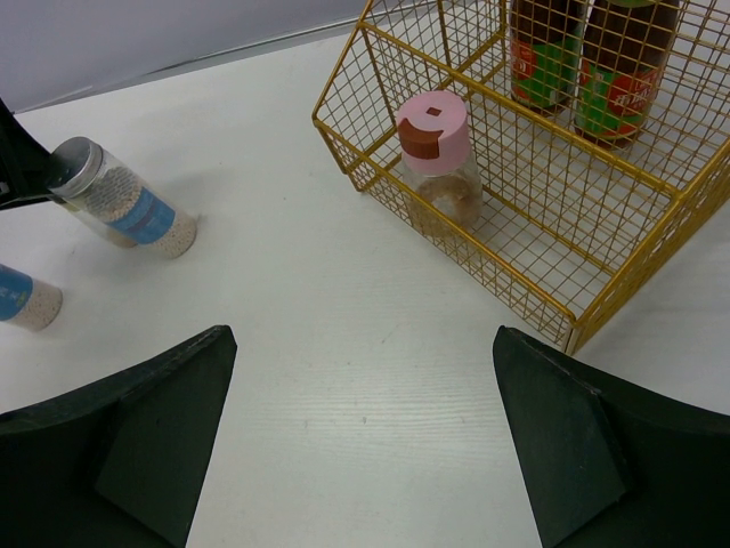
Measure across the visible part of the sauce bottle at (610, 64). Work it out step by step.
Physical size ≈ 5.1 cm
Endpoints: (583, 57), (659, 79)
Apparent size = √((659 − 583)² + (79 − 57)²) = 79 px
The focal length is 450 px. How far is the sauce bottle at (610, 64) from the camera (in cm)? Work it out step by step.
Distance = focal length × physical size ÷ apparent size = 450 × 5.1 ÷ 79 = 29.1 cm
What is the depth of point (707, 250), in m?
0.338
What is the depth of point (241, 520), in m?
0.366
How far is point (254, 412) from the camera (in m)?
0.401
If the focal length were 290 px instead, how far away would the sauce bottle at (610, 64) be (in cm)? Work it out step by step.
Distance = focal length × physical size ÷ apparent size = 290 × 5.1 ÷ 79 = 18.7 cm
